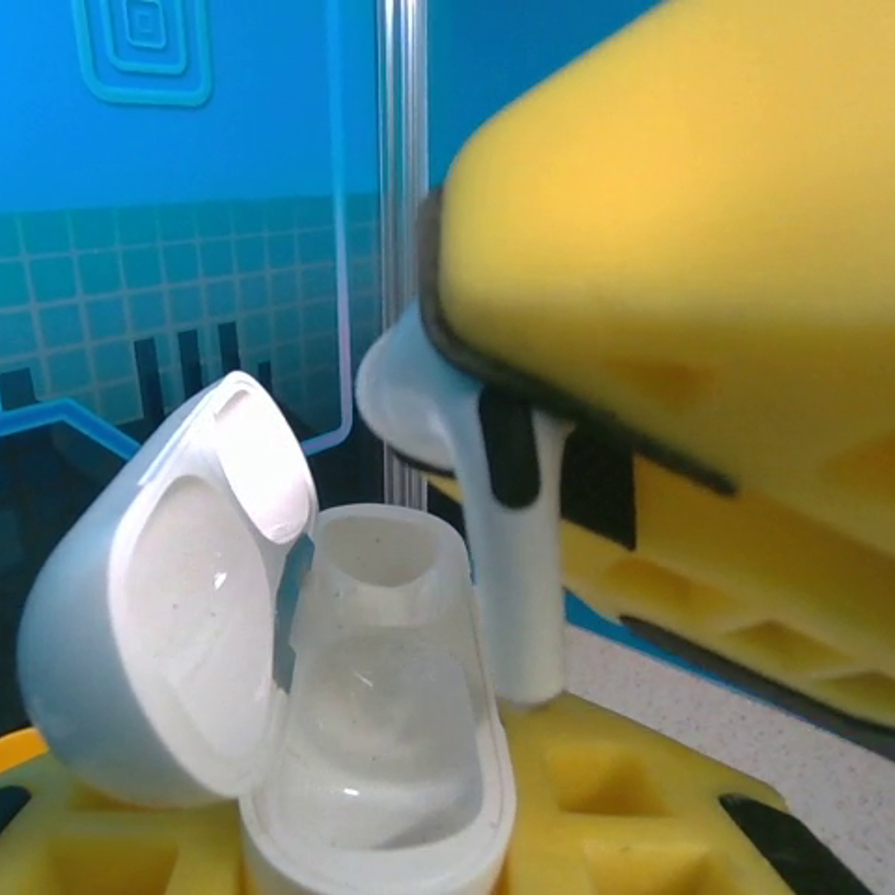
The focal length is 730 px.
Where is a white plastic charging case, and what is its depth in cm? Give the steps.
Position in the image: (366, 765)
Endpoints: (84, 517), (508, 837)
Apparent span = sqrt((508 - 84)^2 + (837 - 517)^2) = 531 px
Actual span: about 4.0 cm
Distance from the camera = focal length * actual span / apparent span = 730 * 4.0 / 531 = 5.5 cm
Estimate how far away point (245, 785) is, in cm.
5.4
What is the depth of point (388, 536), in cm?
9.5
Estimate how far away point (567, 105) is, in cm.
4.2
